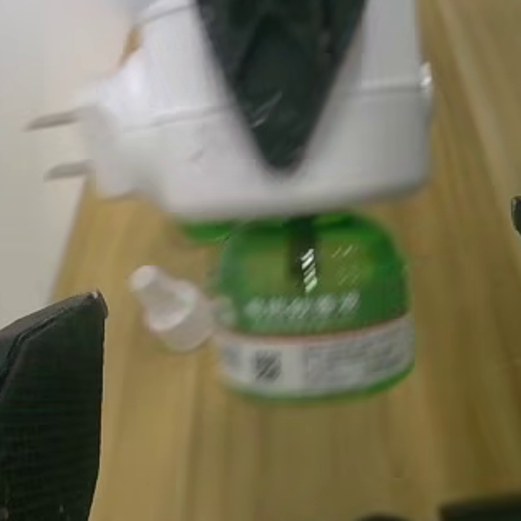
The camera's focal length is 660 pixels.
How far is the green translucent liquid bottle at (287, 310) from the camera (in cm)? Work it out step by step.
Physical size: about 3.5 cm
Opposite edges: (218, 317), (408, 299)
Size in pixels = sqrt((408 - 218)^2 + (317 - 299)^2) = 191 px
Distance = focal length * physical size / size in pixels = 660 * 3.5 / 191 = 12.1 cm
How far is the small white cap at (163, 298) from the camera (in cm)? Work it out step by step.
Physical size: about 4.6 cm
Opposite edges: (136, 271), (205, 340)
Size in pixels = sqrt((205 - 136)^2 + (340 - 271)^2) = 98 px
Distance = focal length * physical size / size in pixels = 660 * 4.6 / 98 = 31.0 cm
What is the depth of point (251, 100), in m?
0.10
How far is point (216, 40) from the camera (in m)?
0.10
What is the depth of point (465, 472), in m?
0.21
